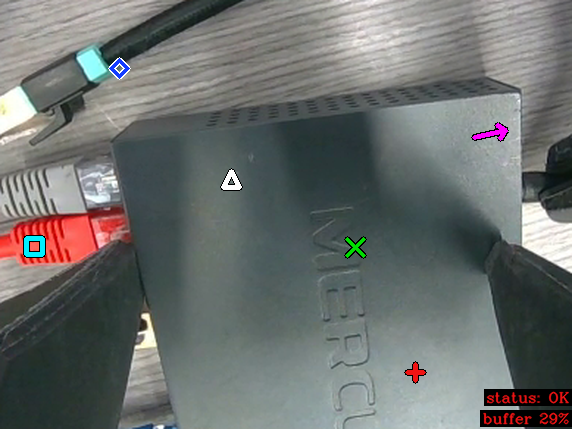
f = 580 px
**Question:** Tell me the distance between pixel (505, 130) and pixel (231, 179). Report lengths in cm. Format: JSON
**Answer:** {"estimate_cm": 7}

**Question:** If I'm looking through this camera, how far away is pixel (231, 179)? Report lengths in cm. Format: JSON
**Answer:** {"estimate_cm": 14}

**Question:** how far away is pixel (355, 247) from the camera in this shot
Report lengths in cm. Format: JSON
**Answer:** {"estimate_cm": 15}

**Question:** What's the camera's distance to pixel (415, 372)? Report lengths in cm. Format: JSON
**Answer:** {"estimate_cm": 16}

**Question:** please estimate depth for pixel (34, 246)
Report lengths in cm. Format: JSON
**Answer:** {"estimate_cm": 16}

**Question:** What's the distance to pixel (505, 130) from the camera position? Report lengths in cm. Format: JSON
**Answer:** {"estimate_cm": 14}

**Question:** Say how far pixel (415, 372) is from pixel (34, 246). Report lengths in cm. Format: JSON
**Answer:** {"estimate_cm": 11}

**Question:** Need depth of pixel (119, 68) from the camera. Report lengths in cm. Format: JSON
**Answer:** {"estimate_cm": 15}

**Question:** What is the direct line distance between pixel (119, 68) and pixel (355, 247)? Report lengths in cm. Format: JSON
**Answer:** {"estimate_cm": 8}

